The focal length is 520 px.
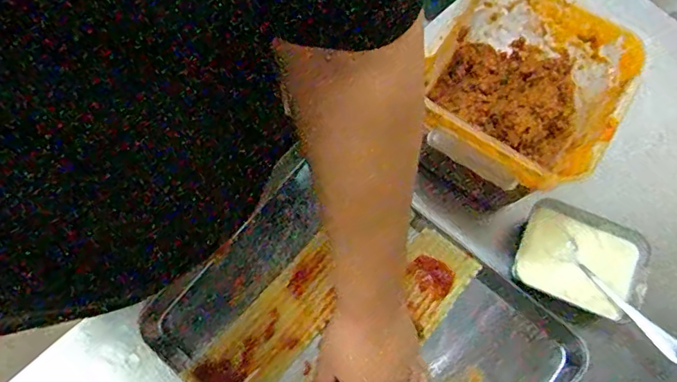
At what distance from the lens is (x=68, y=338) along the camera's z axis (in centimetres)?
54.7

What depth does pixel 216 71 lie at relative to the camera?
447 mm

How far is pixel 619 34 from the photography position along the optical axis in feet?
1.60

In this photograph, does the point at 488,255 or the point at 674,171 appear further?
the point at 674,171

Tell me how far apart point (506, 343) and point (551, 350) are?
4.5 centimetres

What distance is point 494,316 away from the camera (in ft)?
1.90

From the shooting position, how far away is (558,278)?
1.851 ft

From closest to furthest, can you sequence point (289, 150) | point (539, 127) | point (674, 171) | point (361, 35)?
point (361, 35)
point (289, 150)
point (539, 127)
point (674, 171)

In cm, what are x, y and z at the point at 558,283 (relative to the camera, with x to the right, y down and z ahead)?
(23.6, 10.0, 56.1)

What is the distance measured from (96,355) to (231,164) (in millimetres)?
271

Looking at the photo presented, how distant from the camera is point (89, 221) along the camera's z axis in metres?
0.44

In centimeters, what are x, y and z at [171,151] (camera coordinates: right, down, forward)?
(-15.2, -3.6, 46.5)

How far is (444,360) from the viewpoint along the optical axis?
57.8 cm

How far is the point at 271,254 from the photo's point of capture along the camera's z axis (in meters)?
0.51

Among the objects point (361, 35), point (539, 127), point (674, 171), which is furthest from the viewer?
point (674, 171)

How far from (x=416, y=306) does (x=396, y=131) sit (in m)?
0.21

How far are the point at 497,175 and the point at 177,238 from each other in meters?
0.31

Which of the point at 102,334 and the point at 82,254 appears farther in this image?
the point at 102,334

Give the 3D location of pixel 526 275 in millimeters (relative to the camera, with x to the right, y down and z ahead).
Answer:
(204, 92, 565)

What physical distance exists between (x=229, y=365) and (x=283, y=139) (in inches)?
9.51

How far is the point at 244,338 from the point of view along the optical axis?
528mm

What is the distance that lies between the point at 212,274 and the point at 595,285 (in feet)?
1.32

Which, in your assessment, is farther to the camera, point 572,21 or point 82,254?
point 572,21
